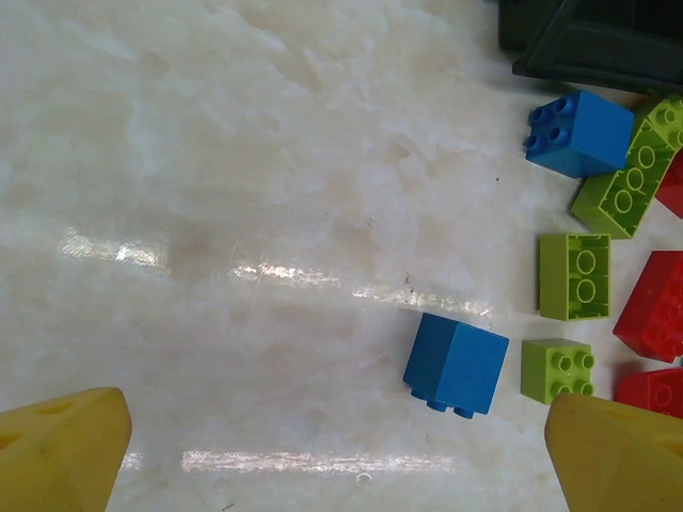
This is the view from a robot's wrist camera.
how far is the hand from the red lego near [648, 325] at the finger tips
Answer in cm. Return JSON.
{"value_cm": 24.4}
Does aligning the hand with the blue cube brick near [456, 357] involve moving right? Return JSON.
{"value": true}
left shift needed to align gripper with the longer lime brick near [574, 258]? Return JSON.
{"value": false}
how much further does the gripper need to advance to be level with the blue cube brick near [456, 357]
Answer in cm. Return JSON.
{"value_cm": 8.7}
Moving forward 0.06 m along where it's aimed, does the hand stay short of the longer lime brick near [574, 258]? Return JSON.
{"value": true}
